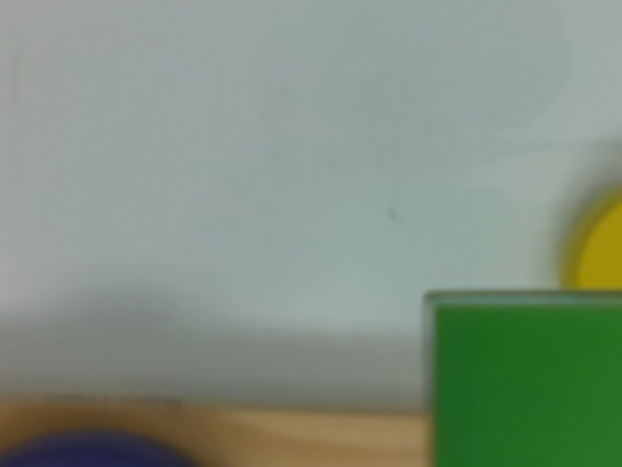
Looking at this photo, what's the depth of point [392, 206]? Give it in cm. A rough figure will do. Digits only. 34
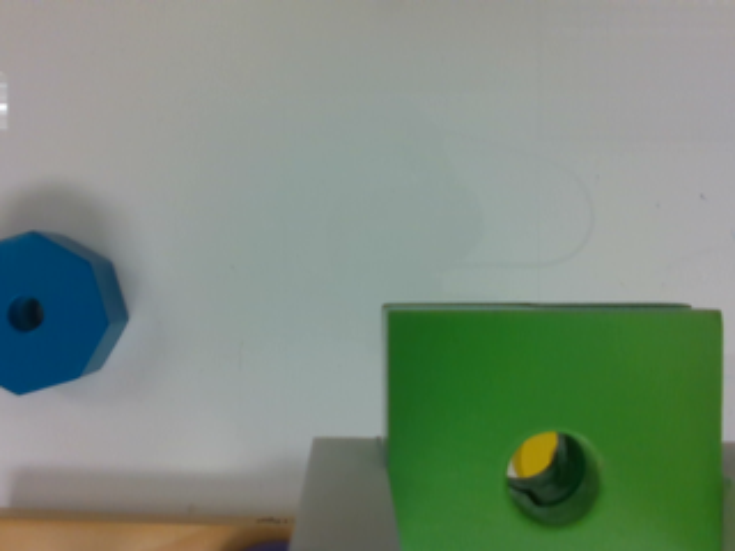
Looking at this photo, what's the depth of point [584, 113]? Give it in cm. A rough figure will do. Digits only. 35
